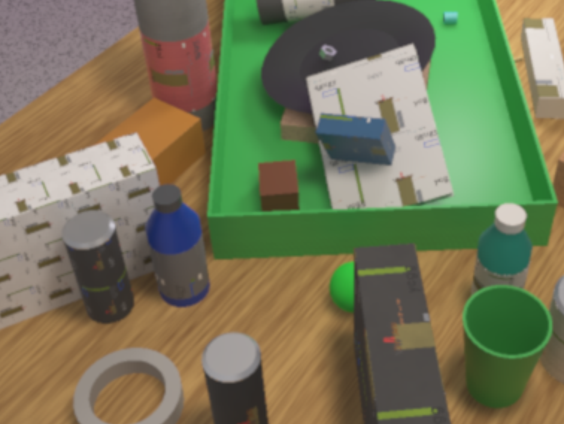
farther object (the spot at pixel (246, 41) | the spot at pixel (481, 381)) - The spot at pixel (246, 41)
the spot at pixel (351, 45) vs the spot at pixel (215, 244) nearer - The spot at pixel (215, 244)
Distance (the spot at pixel (215, 244), the spot at pixel (499, 54)) - 0.5 meters
the spot at pixel (445, 73) camera distance - 1.3 meters
the spot at pixel (481, 381) ↔ the spot at pixel (246, 41) distance - 0.7 meters
distance camera to the spot at pixel (560, 193) - 1.1 meters
the spot at pixel (499, 54) range from camera - 1.3 meters
